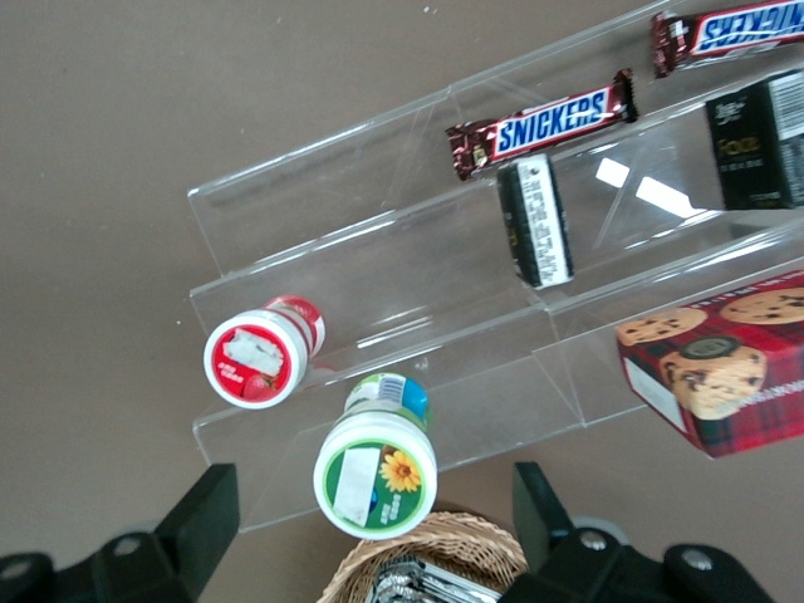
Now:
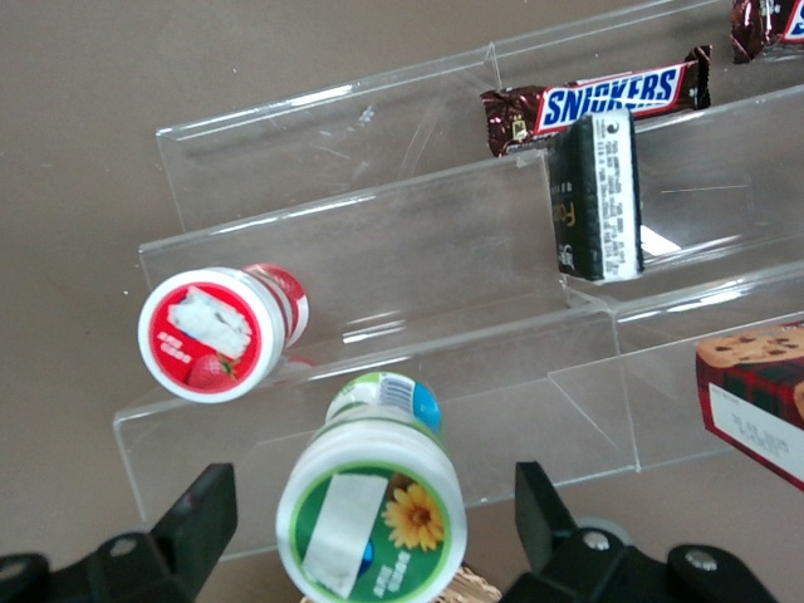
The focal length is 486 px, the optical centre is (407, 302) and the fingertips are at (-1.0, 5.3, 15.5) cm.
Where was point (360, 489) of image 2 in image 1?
[363, 457]
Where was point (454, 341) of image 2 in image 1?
[434, 343]
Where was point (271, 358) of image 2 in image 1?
[299, 372]
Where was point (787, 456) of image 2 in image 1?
[665, 408]
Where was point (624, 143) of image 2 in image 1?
[545, 181]
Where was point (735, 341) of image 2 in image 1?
[642, 323]
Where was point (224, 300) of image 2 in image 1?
[261, 336]
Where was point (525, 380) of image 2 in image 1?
[490, 367]
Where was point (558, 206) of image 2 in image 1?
[506, 229]
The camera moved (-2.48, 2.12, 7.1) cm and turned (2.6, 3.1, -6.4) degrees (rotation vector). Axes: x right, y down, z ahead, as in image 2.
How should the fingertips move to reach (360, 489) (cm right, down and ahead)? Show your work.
Match in image 1: (363, 457)
Lens distortion: small
With the camera's turn undone = (363, 457) rotated by (-2.6, -3.1, 6.4) degrees = (317, 475)
Shift in x = 317 - 360 = -43 px
Pixels from centre = 317 - 407 = -90 px
Depth = (focal length * move right - pixels from centre * move ahead) / shift = (486 * (-2.48) - (-90) * 7.1) / (-43) = (-1205.28 - (-639)) / (-43) = -566.28 / (-43) = 13.2 cm
Right of the camera = (x - centre x) * depth / focal length = (360 - 407) * 13.2 / 486 = -1.3 cm
Down from the camera = (y - centre y) * depth / focal length = (489 - 302) * 13.2 / 486 = 5.1 cm
Offset = (right, down, depth) - fingertips = (-1.3, 5.1, 13.2) - (-1.0, 5.3, 15.5) = (-0.3, -0.2, -2.3) cm
Between the fingers? yes
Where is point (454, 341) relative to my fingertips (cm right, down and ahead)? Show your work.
Match in image 1: (434, 343)
Lens distortion: small
With the camera's turn undone = (434, 343) rotated by (-2.6, -3.1, 6.4) degrees = (402, 367)
Shift in x = 402 - 454 = -52 px
Pixels from centre = 402 - 407 = -5 px
Depth = (focal length * move right - pixels from centre * move ahead) / shift = (486 * (-2.48) - (-5) * 7.1) / (-52) = (-1205.28 - (-35.5)) / (-52) = -1169.78 / (-52) = 22.5 cm
Right of the camera = (x - centre x) * depth / focal length = (454 - 407) * 22.5 / 486 = 2.2 cm
Down from the camera = (y - centre y) * depth / focal length = (341 - 302) * 22.5 / 486 = 1.8 cm
Offset = (right, down, depth) - fingertips = (2.2, 1.8, 22.5) - (-1.0, 5.3, 15.5) = (3.2, -3.5, 7.0) cm
Between the fingers? no
